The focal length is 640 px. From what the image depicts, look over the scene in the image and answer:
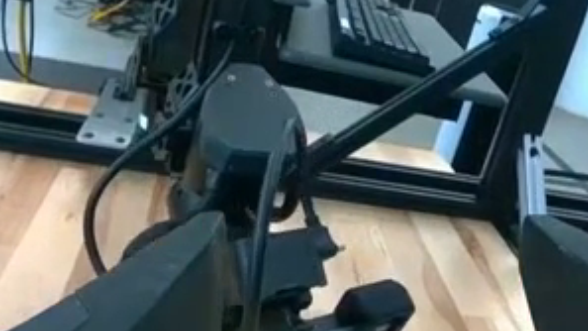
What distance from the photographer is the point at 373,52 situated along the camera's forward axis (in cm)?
92.4

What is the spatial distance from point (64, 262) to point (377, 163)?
1.181 feet

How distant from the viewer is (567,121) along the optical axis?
360.8cm

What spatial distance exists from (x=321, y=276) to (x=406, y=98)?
12.89 inches

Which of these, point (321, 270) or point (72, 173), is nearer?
point (321, 270)

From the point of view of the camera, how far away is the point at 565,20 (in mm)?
604

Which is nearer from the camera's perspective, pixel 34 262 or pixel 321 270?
pixel 321 270

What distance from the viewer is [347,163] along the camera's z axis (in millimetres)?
699

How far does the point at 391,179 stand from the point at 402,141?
128 mm

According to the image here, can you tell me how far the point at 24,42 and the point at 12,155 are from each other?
57.7 cm

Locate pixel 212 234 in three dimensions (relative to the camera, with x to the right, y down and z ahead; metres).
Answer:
(-0.012, 0.010, 0.098)

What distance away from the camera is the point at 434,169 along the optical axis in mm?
769

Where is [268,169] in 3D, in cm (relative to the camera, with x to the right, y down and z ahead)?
(-1.2, 0.2, 32.3)

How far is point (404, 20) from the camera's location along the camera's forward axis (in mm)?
1119

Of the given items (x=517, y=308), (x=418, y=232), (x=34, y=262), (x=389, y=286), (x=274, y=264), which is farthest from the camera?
(x=418, y=232)

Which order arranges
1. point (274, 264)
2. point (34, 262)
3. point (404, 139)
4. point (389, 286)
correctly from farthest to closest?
1. point (404, 139)
2. point (34, 262)
3. point (389, 286)
4. point (274, 264)

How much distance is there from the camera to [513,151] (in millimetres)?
663

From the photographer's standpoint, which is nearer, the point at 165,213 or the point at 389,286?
the point at 389,286

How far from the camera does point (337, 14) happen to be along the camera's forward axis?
1.037 m

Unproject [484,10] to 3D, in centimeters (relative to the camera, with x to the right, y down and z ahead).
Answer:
(51.9, -42.1, 170.7)

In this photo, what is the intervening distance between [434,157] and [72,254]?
468mm

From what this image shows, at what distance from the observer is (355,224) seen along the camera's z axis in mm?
627

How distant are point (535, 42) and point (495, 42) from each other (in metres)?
0.040
